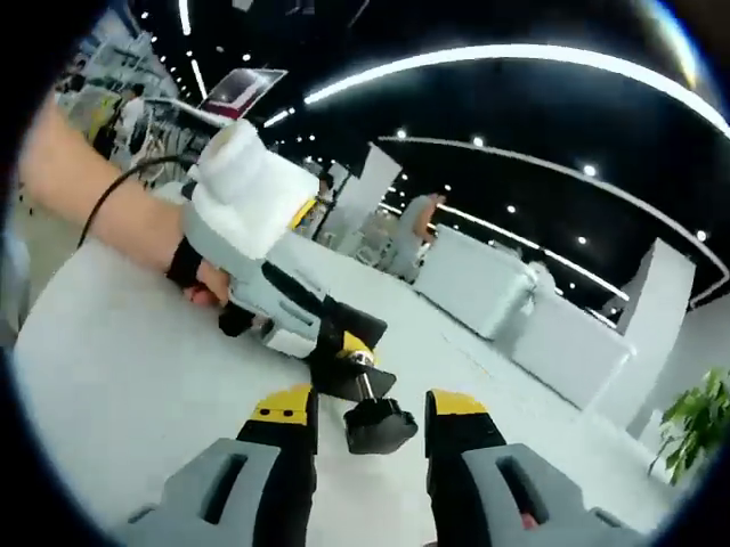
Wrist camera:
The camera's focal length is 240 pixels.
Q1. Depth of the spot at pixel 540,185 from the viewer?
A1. 2.935 m

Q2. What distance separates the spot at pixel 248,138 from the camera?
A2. 0.093 m

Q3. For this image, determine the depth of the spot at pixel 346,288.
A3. 0.440 m

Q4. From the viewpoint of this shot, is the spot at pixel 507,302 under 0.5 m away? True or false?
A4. False

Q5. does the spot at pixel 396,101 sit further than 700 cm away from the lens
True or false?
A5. False

